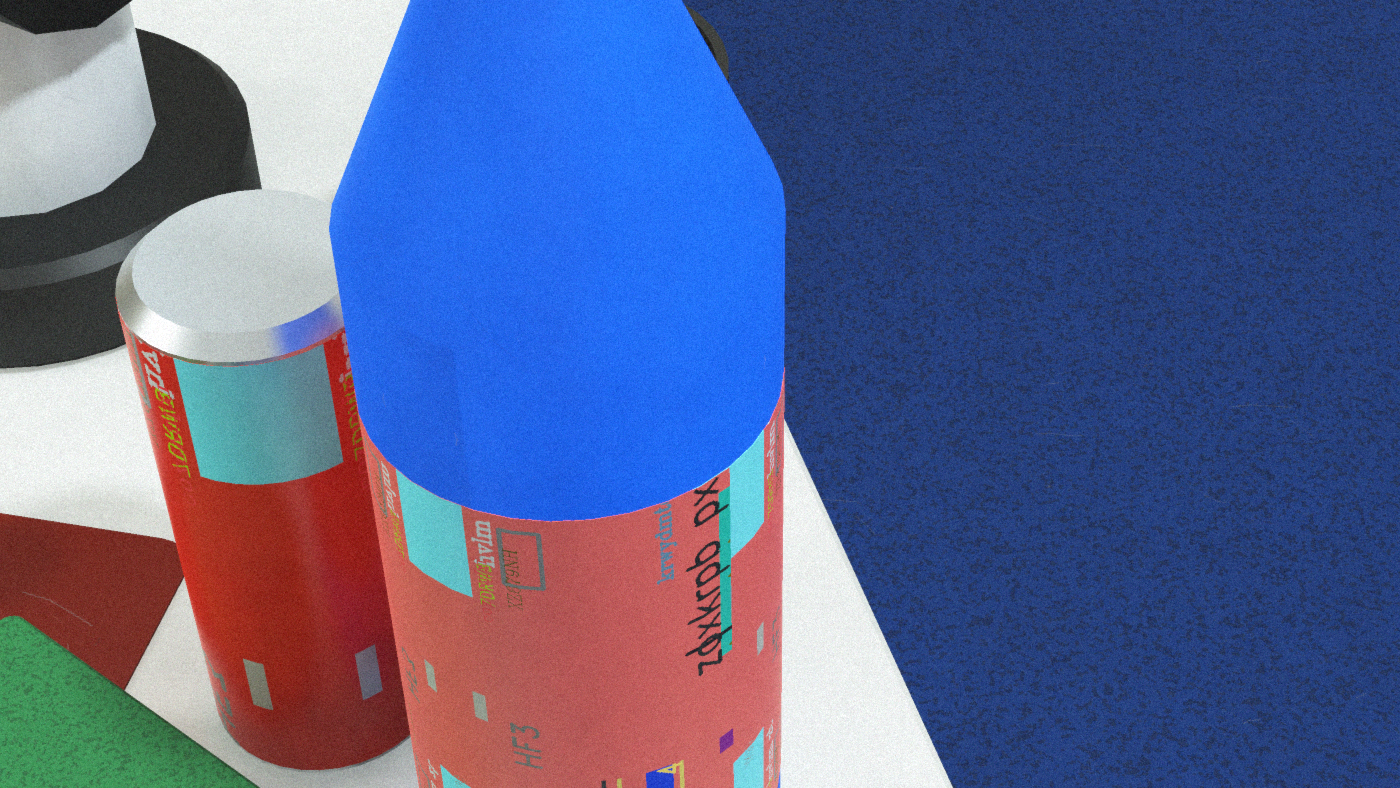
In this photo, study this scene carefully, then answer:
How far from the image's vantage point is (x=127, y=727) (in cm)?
49.1

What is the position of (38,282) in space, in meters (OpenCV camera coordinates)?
(-0.177, -0.030, 0.616)

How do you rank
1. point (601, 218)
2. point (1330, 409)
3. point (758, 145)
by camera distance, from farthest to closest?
1. point (1330, 409)
2. point (758, 145)
3. point (601, 218)

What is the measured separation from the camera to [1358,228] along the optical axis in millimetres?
2071

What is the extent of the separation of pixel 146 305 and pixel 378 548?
0.08 m

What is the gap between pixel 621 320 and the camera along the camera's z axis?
357 mm

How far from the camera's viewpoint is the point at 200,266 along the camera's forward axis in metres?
0.46

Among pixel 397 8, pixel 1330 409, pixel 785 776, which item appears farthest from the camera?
pixel 1330 409

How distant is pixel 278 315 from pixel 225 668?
104 mm

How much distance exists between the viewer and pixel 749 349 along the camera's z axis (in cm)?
37.8

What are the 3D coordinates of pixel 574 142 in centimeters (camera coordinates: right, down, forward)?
(-1.9, -3.8, 34.6)

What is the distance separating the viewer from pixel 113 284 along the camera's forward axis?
62.5 cm

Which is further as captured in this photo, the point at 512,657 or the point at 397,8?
the point at 397,8

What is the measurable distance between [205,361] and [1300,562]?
4.751 feet

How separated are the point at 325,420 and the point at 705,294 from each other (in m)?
0.12

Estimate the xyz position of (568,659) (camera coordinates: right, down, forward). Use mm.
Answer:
(-23, 47, 405)

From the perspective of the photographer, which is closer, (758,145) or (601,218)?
(601,218)

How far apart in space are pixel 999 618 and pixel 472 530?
1382mm

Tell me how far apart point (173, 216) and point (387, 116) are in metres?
0.12

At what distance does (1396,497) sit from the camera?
182.2cm

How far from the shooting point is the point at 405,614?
42.2cm

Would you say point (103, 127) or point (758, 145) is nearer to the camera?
point (758, 145)

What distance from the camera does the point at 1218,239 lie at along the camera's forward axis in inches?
81.23
